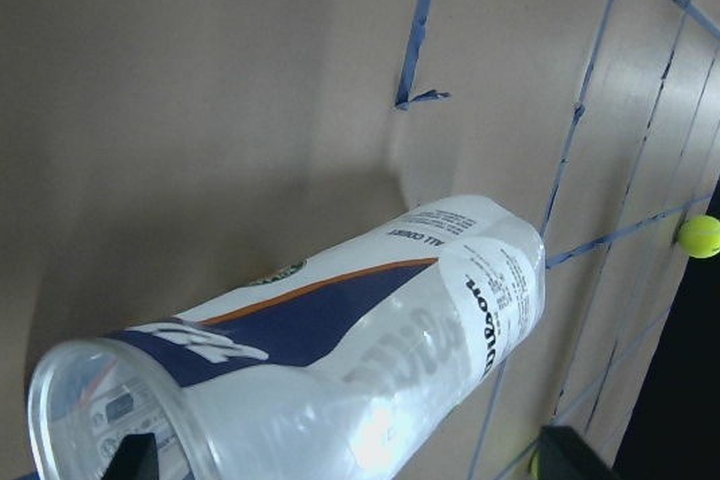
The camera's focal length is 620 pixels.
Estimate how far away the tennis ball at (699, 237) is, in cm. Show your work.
True span: about 6.7 cm
Edge pixels: (699, 215), (699, 257)
Span in the image = 257 - 215 = 42 px
Depth = focal length * true span / span in the image = 620 * 6.7 / 42 = 98.9 cm
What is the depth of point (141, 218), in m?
0.189
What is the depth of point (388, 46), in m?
0.254
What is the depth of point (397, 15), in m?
0.253
